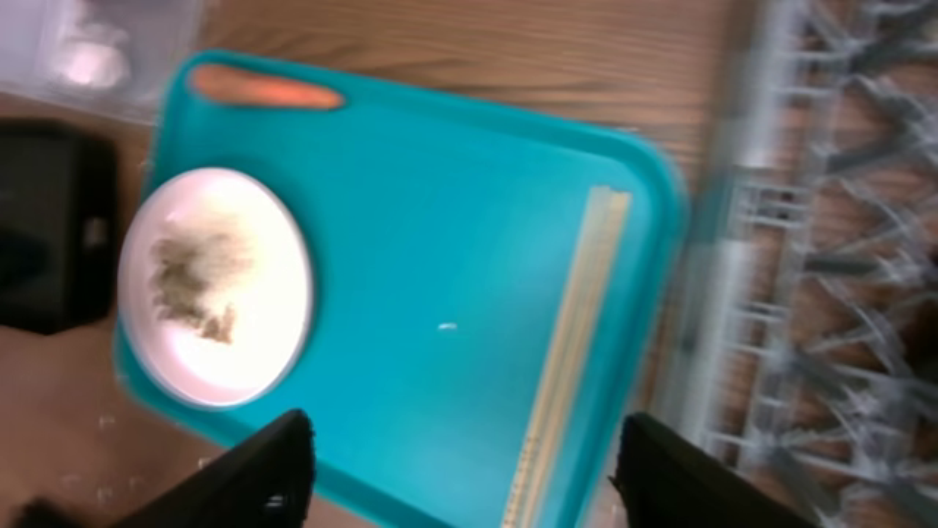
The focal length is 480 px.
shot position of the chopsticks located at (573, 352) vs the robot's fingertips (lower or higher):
higher
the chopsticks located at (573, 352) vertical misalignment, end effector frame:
10.8 cm down
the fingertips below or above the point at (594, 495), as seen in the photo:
above
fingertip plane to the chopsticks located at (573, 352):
18.1 cm
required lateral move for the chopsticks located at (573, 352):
right
